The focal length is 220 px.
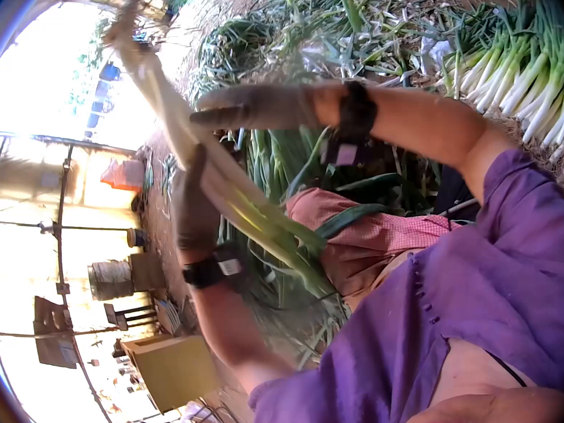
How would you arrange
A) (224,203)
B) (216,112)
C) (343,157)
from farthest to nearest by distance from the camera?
(224,203) → (343,157) → (216,112)

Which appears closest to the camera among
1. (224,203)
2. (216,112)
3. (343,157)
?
(216,112)

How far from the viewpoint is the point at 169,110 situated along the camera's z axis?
0.694 feet

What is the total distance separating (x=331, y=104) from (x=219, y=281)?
0.256m

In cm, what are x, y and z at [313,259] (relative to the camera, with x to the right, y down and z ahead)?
(7.4, 11.4, 50.7)

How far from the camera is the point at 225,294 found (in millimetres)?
282

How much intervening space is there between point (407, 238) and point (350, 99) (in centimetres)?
37.1

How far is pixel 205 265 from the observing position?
0.893 feet

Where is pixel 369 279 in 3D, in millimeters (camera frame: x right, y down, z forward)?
(206, 162, 476)

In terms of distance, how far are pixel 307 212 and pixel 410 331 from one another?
0.369 m

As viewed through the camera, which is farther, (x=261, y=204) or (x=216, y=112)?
(x=261, y=204)

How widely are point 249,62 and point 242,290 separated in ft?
6.839

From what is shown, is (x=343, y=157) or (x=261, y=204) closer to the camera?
(x=343, y=157)

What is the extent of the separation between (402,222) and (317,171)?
31.9cm

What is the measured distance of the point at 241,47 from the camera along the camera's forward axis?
1.714 meters

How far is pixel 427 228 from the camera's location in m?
0.428

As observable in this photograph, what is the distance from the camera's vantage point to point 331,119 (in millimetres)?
213

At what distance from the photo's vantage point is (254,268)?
2.240 feet

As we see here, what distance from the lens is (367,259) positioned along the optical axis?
1.551ft

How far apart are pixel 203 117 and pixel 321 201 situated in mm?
368

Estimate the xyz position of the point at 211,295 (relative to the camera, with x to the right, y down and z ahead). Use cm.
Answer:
(-9.9, 11.6, 28.1)

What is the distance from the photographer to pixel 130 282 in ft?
7.137

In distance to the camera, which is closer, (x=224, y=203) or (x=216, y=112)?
(x=216, y=112)
